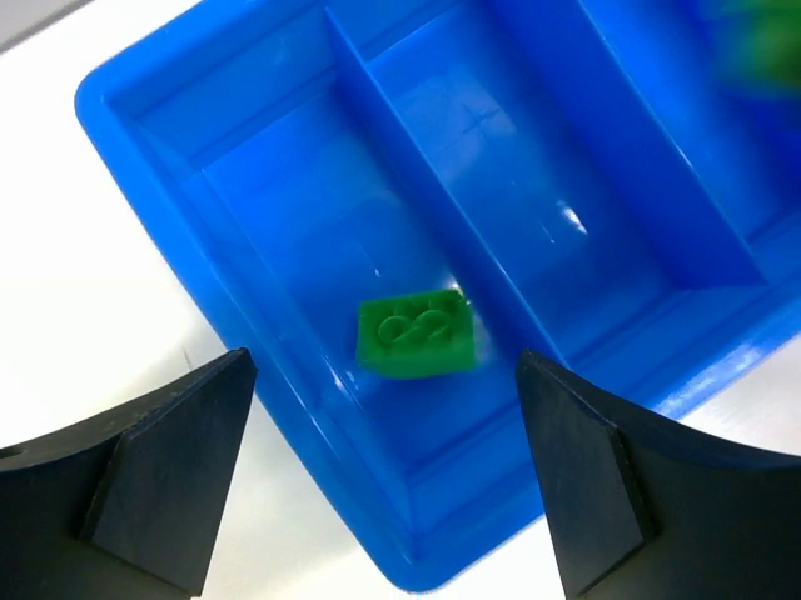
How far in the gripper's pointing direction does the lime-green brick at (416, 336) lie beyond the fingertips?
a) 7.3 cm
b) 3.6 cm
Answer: b
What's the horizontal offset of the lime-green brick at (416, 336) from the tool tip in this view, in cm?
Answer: right 1.1 cm
